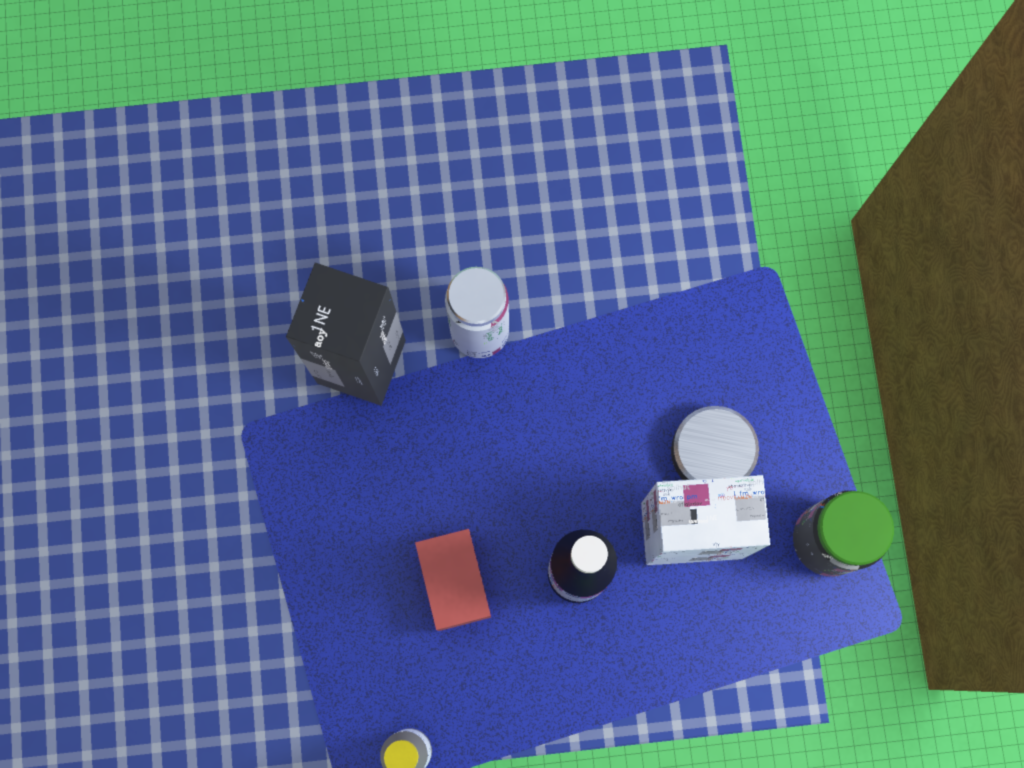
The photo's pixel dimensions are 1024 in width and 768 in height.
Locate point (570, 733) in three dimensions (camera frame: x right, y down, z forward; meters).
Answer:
(0.057, 0.343, 1.377)

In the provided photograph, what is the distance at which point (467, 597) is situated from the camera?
4.466ft

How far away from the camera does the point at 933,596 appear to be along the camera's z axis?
203.5 cm

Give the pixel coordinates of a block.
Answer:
(453, 580)

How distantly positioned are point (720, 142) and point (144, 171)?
0.61 meters

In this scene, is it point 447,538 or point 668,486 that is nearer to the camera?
point 668,486

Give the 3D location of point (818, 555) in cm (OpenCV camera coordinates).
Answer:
(29.0, 16.2, 132.7)

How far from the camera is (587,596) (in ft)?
4.21

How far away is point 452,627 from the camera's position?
1.40 metres

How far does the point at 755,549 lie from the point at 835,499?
88 millimetres

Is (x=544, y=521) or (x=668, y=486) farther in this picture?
(x=544, y=521)

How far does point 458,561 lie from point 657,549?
0.20m

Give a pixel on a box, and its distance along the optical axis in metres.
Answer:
[347,333], 1.245 metres

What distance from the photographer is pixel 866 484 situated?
2172 millimetres

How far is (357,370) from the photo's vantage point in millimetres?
1286

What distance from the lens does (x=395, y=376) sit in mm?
1450

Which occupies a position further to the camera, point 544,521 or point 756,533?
point 544,521

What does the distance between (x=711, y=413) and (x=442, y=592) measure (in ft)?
1.05

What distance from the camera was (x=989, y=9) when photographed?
233.2 centimetres
